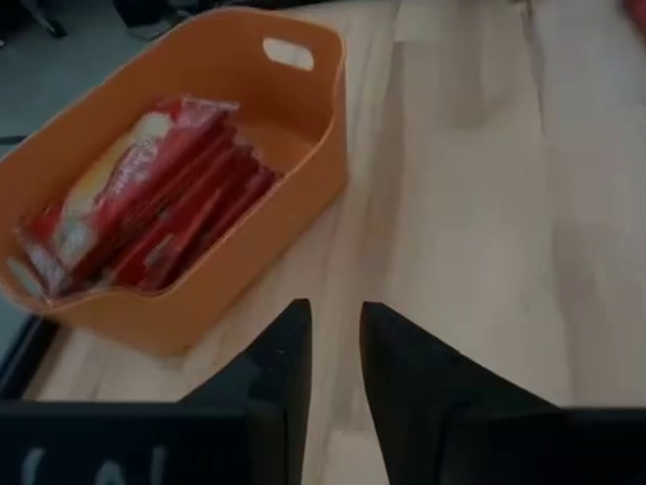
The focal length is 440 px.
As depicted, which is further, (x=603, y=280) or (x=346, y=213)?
(x=346, y=213)

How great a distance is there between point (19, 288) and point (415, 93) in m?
0.373

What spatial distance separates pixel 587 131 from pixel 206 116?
0.302m

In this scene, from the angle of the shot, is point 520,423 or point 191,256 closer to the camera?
point 520,423

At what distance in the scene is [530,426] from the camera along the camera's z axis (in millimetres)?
43

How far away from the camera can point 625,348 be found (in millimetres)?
261

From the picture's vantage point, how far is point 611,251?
0.297 metres

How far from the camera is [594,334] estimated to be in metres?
0.269

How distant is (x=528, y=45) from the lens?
43.8 cm

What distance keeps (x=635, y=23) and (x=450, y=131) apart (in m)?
0.211

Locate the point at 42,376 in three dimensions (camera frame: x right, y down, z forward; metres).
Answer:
(-0.228, 0.109, 0.339)

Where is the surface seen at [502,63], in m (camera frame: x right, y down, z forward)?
(0.174, -0.173, 0.431)

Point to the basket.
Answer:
[299,150]

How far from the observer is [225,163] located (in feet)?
1.084

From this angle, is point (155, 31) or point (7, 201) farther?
point (155, 31)

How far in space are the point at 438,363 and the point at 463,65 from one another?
43.7cm

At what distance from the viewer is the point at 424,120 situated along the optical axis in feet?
1.341

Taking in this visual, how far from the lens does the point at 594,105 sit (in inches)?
14.72
